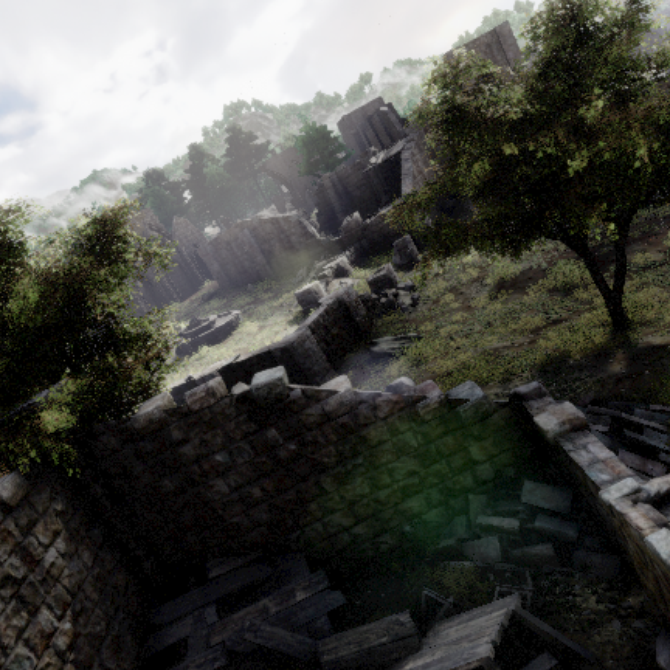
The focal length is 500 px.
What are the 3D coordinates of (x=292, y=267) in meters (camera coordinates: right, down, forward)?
(-3.71, -5.93, 42.63)

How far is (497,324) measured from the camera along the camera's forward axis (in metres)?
19.9

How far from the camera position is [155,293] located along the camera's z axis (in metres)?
48.1

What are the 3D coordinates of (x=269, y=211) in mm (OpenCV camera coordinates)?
(-10627, -19954, 78768)

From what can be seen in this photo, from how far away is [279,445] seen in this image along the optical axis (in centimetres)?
1034

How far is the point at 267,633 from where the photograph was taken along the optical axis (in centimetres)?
974

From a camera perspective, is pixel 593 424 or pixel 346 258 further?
pixel 346 258

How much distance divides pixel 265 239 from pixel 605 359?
32.4 m

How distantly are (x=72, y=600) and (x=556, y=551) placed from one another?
340 inches

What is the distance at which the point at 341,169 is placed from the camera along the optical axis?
46587 mm

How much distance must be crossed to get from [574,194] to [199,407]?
10607mm

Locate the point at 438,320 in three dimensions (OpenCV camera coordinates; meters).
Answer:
(4.70, -0.73, 22.69)

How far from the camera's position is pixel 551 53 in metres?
12.5

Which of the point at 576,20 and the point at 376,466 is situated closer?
the point at 376,466

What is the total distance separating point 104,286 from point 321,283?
22205 millimetres

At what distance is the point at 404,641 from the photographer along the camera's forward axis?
8749mm

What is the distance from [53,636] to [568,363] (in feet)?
45.1

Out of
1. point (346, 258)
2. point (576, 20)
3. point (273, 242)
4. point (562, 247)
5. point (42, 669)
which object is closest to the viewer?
point (42, 669)

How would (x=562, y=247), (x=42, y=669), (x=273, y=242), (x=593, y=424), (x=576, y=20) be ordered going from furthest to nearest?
(x=273, y=242) → (x=562, y=247) → (x=576, y=20) → (x=593, y=424) → (x=42, y=669)

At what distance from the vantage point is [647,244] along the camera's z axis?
64.9 ft

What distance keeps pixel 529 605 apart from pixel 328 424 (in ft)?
15.2

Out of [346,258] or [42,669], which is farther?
[346,258]

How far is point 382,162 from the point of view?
40817 millimetres
